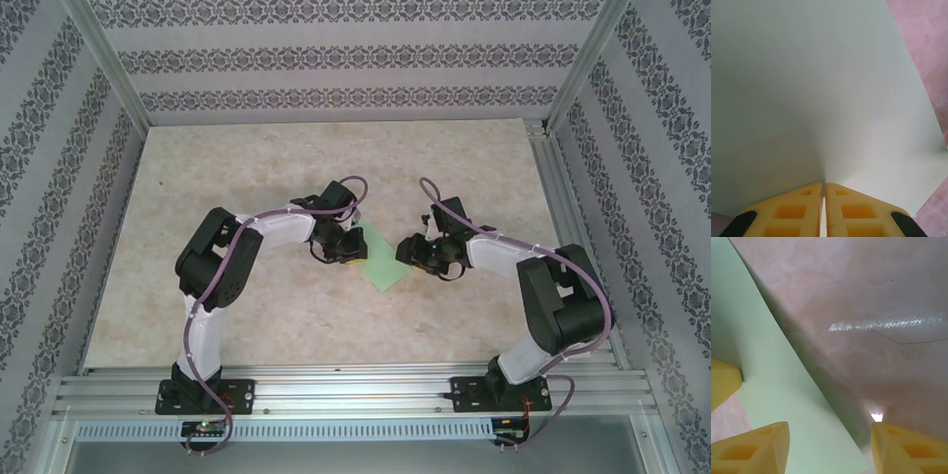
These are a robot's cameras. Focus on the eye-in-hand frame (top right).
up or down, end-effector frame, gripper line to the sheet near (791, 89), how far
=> 52 millimetres up.
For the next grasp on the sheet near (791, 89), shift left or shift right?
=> Left.
